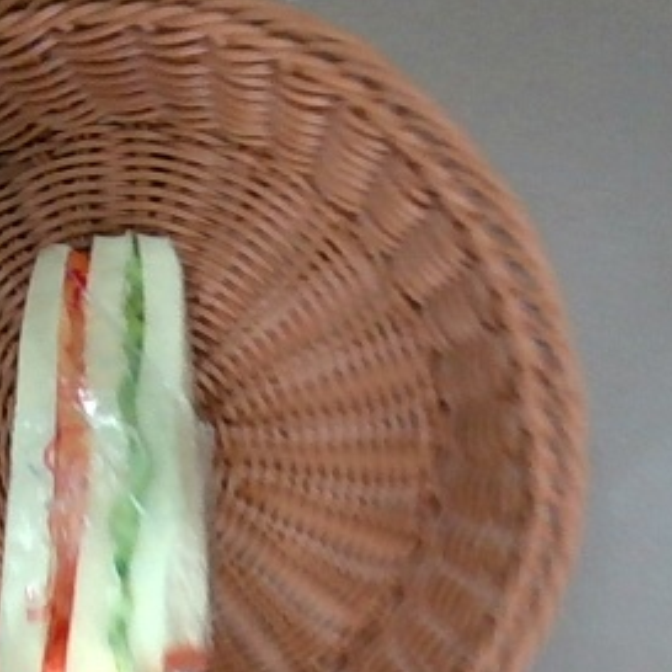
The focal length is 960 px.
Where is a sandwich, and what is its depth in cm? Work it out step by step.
Position in the image: (97, 481)
Edges: (8, 486), (205, 486)
Size in the image = 205 - 8 = 197 px
Actual size ≈ 5.6 cm
Depth = focal length * actual size / size in the image = 960 * 5.6 / 197 = 27.3 cm
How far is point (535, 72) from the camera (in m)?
0.307
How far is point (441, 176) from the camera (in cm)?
26.8
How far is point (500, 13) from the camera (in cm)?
30.4
